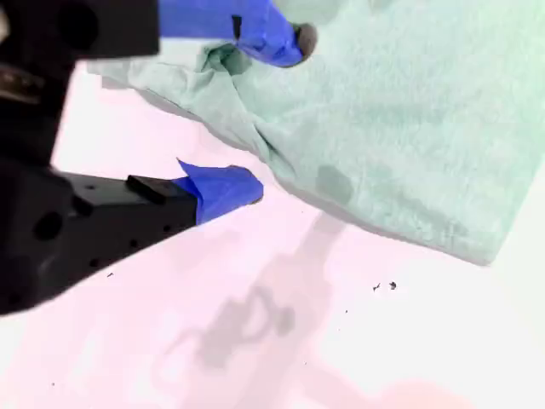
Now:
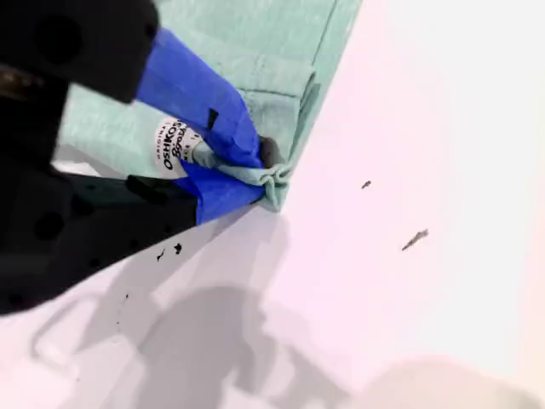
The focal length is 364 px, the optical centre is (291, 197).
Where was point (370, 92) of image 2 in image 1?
out of view
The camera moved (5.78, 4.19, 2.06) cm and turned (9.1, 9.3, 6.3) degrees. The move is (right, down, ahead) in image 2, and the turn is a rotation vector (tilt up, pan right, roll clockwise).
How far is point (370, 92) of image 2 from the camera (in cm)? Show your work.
In image 1: out of view, so can't triangulate
Depth by eye ~ 12.0 cm
